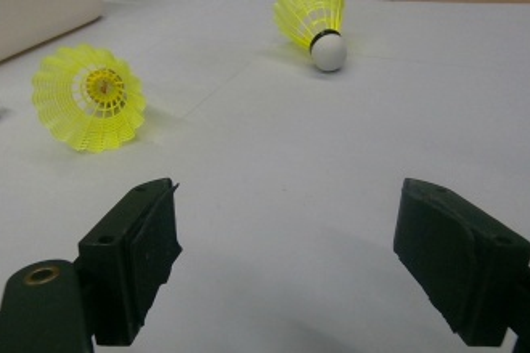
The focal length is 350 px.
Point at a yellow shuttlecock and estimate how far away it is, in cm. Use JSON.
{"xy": [89, 100], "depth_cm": 24.8}
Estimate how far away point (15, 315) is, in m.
0.056
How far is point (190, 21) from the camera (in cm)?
40.3
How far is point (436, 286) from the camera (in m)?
0.084
